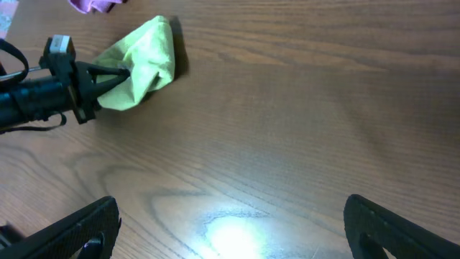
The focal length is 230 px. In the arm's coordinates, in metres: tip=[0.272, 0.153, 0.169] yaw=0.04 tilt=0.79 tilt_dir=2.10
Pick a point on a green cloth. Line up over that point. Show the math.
Green cloth: at (141, 53)
Where the gripper would land: (299, 198)
Gap right in the picture ≈ -0.215 m
Gap up in the picture ≈ 0.209 m
Picture right, in the arm's axes = (cos(yaw), sin(yaw)) = (cos(0.04), sin(0.04)) = (0.999, 0.040)
Picture up, in the arm's axes = (-sin(yaw), cos(yaw)) = (-0.040, 0.999)
Move = gap right · picture right + gap up · picture up = -0.215 · (0.999, 0.040) + 0.209 · (-0.040, 0.999) = (-0.223, 0.200) m
Target = tip + move = (0.272, 0.153) + (-0.223, 0.200) = (0.049, 0.353) m
Distance to move = √((-0.223)² + 0.200²) = 0.300 m
Lined up already (within 0.02 m)? 0.300 ≥ 0.02, so no
